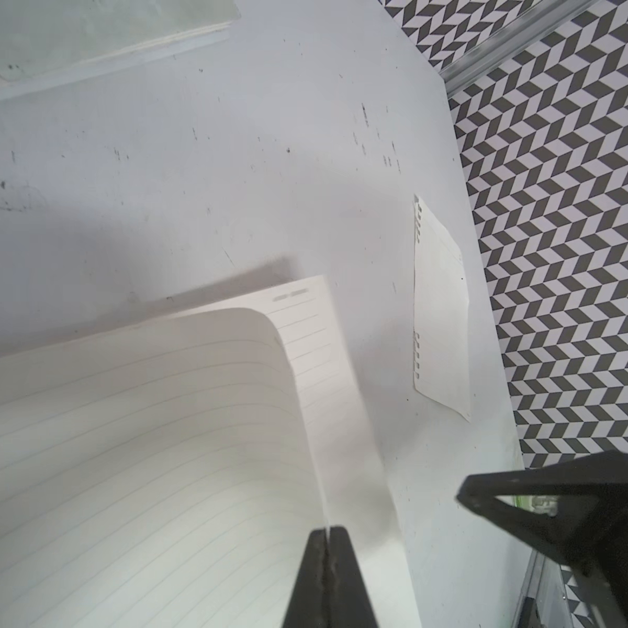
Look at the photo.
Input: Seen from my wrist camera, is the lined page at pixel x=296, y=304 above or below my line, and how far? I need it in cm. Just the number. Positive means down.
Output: -1
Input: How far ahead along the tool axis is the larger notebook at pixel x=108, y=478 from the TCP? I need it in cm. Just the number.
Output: 2
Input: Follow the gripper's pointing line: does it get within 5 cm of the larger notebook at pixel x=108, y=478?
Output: no
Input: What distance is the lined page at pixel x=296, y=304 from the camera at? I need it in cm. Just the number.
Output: 20
